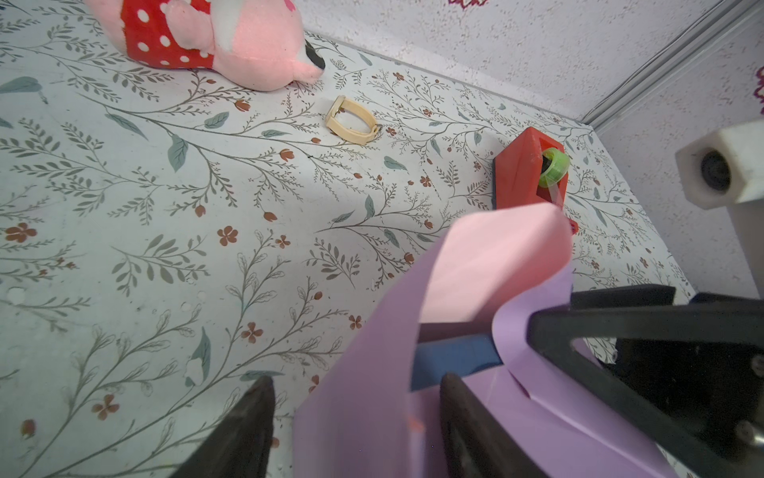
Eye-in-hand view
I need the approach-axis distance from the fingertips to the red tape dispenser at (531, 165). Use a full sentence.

For the fingertips to be even with the red tape dispenser at (531, 165), the arm must advance 26.3 cm.

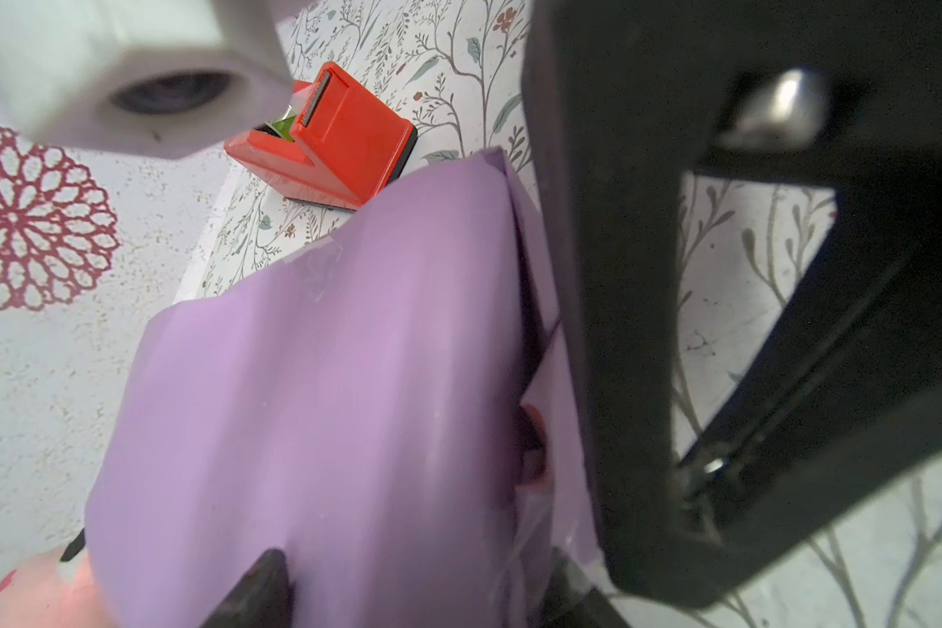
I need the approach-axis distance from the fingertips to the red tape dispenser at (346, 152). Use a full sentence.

For the fingertips to be even with the red tape dispenser at (346, 152), the arm must advance 20.0 cm.

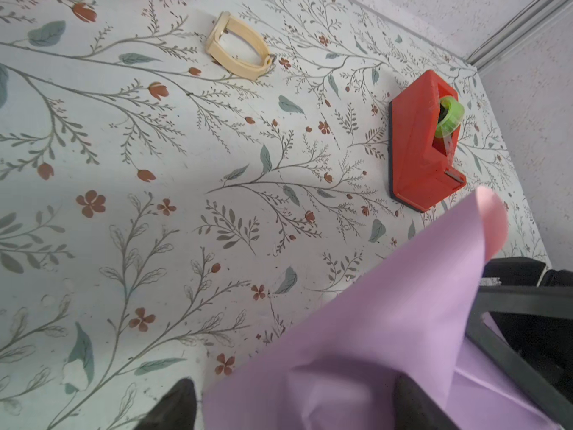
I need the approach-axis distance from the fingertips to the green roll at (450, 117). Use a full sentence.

For the fingertips to be even with the green roll at (450, 117), the arm must advance 29.1 cm.

